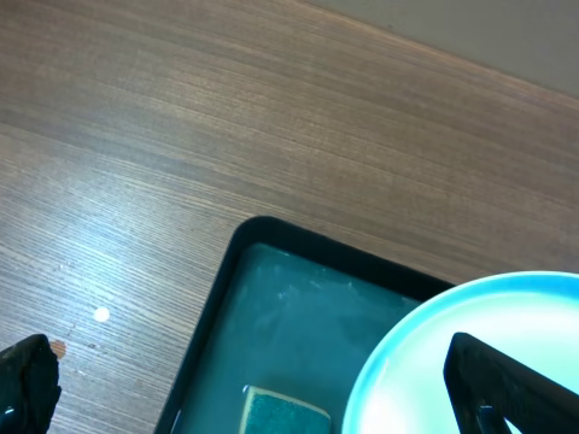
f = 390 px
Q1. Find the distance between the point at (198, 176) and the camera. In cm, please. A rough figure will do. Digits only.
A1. 34

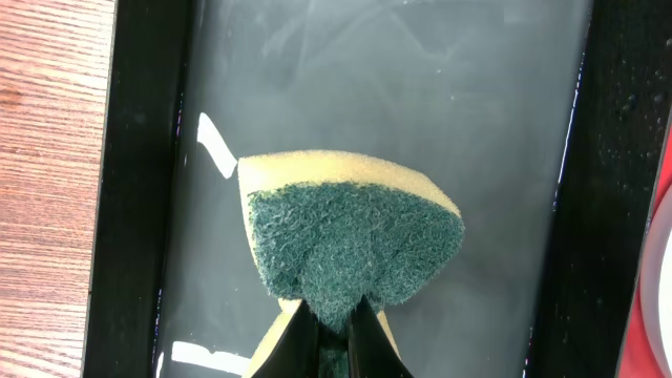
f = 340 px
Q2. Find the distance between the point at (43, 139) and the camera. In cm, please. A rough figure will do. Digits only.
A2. 15

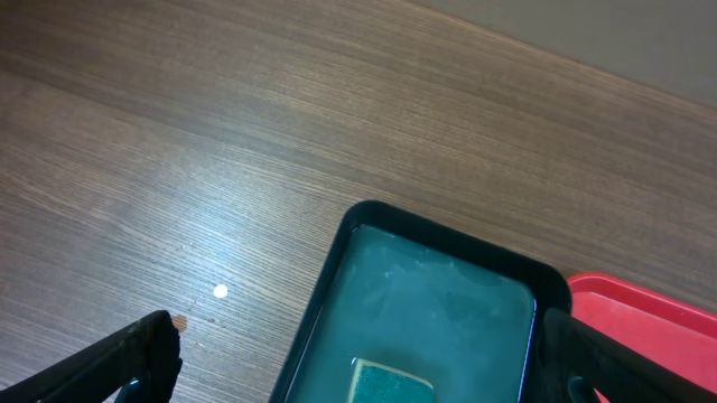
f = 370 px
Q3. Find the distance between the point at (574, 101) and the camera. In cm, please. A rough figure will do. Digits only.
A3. 40

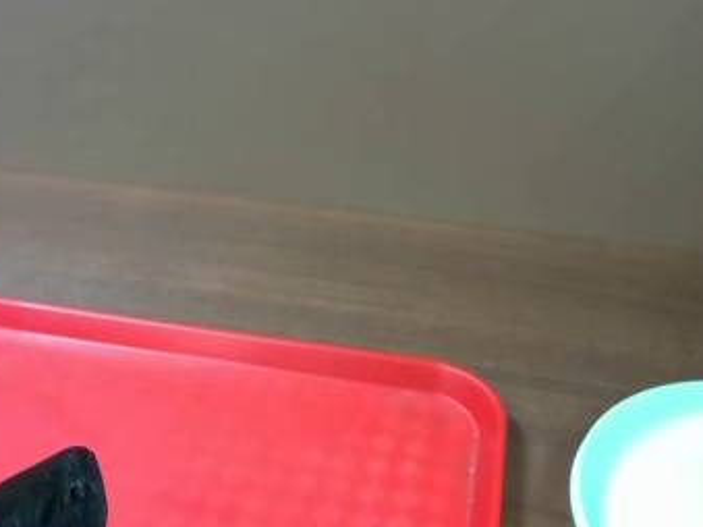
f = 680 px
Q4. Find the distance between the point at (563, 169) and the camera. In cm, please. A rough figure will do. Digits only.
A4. 59

